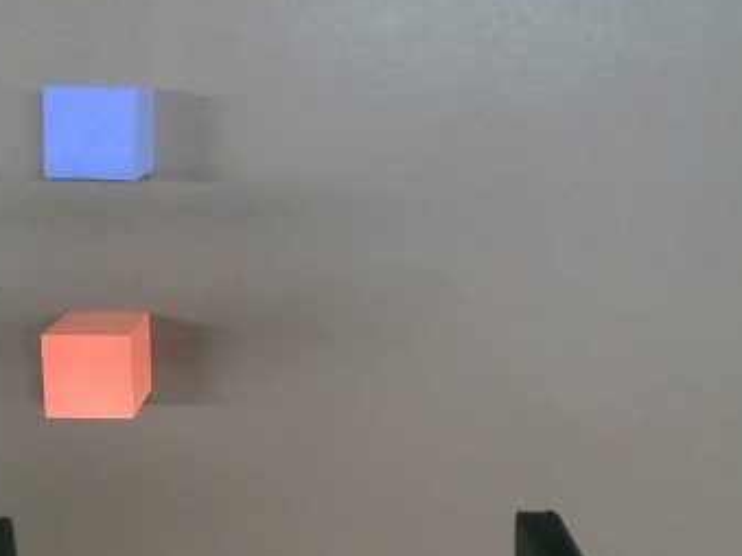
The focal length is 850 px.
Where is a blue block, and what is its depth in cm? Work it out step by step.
Pixel: (101, 134)
Edges: (99, 86), (99, 178)
Size in the image = 178 - 86 = 92 px
True size ~ 6.0 cm
Depth = focal length * true size / size in the image = 850 * 6.0 / 92 = 55.4 cm
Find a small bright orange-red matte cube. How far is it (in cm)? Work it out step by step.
Pixel: (95, 353)
Edges: (97, 314), (97, 417)
Size in the image = 417 - 314 = 103 px
True size ~ 7.3 cm
Depth = focal length * true size / size in the image = 850 * 7.3 / 103 = 60.2 cm
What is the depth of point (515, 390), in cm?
64.1
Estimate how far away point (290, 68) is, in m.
0.60
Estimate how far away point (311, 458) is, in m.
0.66
